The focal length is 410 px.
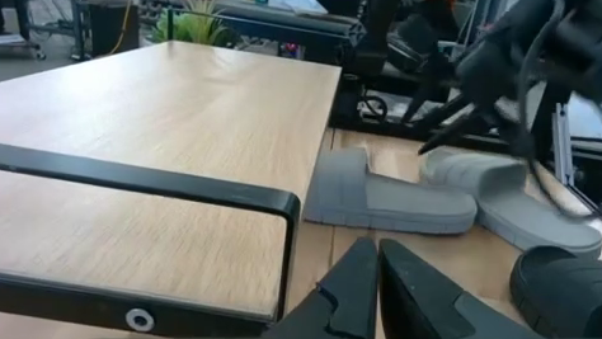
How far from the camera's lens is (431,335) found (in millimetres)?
61

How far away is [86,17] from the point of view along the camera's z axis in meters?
3.657

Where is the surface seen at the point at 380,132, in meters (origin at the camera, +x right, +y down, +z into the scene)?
(0.131, -0.060, 0.666)

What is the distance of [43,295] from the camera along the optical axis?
12.8 cm

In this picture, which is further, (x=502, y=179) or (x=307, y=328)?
(x=502, y=179)

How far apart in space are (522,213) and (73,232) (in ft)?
1.268

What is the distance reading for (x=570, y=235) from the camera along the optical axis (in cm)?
36.5

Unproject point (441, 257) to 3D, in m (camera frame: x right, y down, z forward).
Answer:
(0.116, 0.072, 0.328)

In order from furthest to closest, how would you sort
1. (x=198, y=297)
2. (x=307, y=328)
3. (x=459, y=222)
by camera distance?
(x=459, y=222) > (x=198, y=297) > (x=307, y=328)

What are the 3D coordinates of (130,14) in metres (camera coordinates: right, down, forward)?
(-1.468, -1.341, 3.750)

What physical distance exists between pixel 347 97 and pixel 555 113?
0.337m

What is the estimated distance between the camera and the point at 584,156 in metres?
0.624

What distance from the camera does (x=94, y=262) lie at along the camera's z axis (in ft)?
0.455

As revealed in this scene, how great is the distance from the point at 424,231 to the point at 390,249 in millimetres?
278

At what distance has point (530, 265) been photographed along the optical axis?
31.4cm

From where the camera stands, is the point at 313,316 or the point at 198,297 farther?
the point at 198,297

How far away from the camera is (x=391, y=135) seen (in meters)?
0.661

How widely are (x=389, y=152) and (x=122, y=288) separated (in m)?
0.493

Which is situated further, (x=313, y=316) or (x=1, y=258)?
(x=1, y=258)

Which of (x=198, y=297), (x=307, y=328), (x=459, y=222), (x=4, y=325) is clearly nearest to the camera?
(x=307, y=328)

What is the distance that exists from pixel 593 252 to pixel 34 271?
0.412 metres

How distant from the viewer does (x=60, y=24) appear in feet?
12.415
